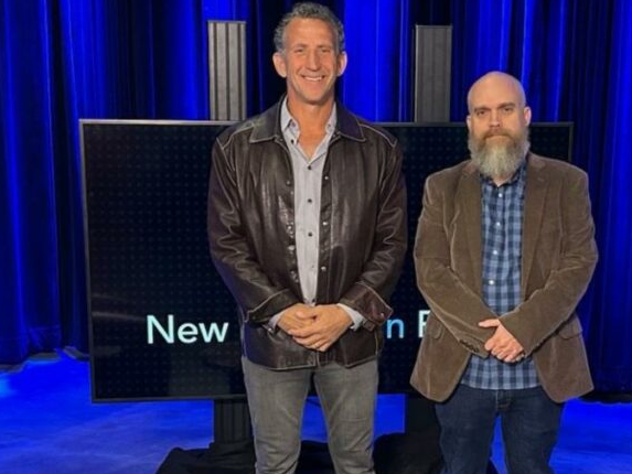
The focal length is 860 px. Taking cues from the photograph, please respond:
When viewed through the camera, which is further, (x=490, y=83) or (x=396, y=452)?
(x=396, y=452)

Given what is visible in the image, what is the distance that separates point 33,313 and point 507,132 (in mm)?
3201

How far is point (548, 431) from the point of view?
7.09ft

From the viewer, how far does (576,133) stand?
3869 millimetres

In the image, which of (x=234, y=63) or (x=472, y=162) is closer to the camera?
(x=472, y=162)

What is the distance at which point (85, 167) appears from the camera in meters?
2.82

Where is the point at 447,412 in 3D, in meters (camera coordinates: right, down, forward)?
(0.34, 0.46, 2.21)

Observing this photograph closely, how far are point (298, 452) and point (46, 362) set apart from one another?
267 centimetres

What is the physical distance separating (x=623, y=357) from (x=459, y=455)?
191cm

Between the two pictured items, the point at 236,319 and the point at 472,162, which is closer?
the point at 472,162

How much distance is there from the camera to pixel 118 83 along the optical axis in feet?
14.6

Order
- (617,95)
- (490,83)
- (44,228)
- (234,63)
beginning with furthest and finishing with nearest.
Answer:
(44,228), (617,95), (234,63), (490,83)

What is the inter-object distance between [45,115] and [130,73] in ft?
1.53

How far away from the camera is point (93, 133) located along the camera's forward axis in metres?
2.81

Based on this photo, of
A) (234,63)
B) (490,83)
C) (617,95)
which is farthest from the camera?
(617,95)

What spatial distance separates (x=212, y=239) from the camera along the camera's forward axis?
2317mm

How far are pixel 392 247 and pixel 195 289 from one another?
0.86 m

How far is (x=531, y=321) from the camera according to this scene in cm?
203

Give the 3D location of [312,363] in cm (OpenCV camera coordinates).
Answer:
(-1, 33, 225)

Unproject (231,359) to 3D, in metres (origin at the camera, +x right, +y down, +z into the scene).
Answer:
(-0.29, 0.42, 2.96)

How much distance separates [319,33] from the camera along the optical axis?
7.19ft

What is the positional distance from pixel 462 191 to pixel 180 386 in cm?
130

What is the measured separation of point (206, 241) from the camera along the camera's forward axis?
2895mm
